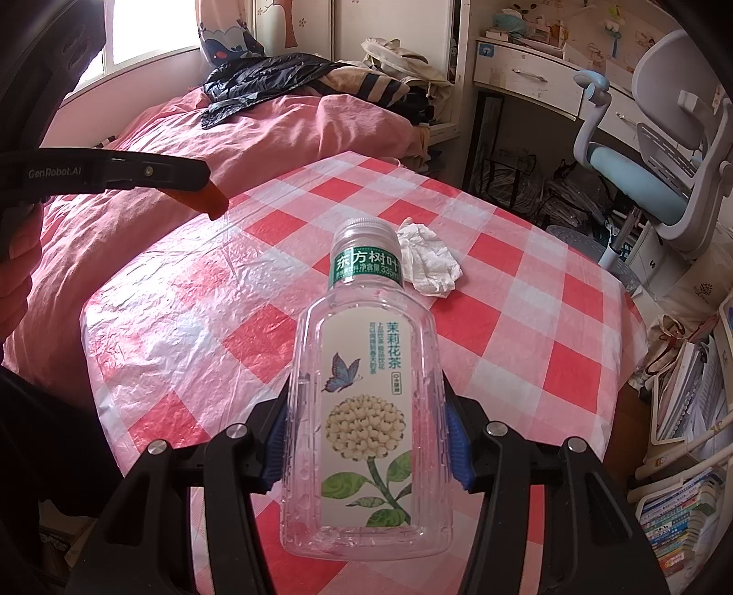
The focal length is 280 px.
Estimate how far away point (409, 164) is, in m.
0.663
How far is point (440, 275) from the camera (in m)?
0.252
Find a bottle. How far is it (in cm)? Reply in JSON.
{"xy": [365, 478], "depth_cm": 7.1}
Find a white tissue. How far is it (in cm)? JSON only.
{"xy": [431, 267], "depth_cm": 25.4}
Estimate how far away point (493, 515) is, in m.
0.045
